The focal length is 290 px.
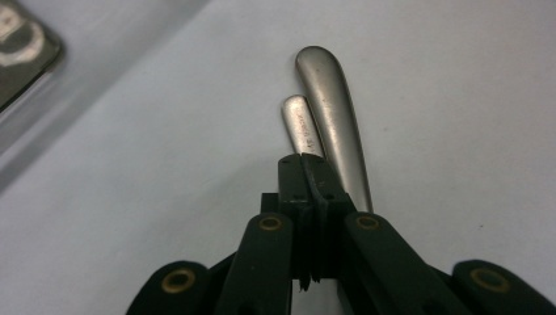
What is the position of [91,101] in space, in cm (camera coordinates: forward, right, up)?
(11.7, -7.8, 2.3)

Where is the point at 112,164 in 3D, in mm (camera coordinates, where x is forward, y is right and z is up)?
(113, -66, -3)

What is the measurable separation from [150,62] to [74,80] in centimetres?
3.2

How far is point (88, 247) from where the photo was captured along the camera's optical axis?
0.351ft

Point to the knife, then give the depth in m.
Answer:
[300,125], 0.100 m

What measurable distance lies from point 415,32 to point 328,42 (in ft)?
0.130

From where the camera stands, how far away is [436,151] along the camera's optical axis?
0.382ft

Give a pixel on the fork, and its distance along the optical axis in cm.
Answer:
(331, 112), 9.7 cm

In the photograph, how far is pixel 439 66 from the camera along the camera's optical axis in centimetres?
12.3

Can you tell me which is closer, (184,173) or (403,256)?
(403,256)

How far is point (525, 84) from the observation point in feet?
0.402

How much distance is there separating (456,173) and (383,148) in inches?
1.23

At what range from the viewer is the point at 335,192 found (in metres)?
0.078

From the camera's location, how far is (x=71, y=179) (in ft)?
0.366

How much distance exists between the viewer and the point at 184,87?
11.9 cm

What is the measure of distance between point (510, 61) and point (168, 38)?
151 mm

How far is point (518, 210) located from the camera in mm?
113

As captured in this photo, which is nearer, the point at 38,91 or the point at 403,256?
the point at 403,256
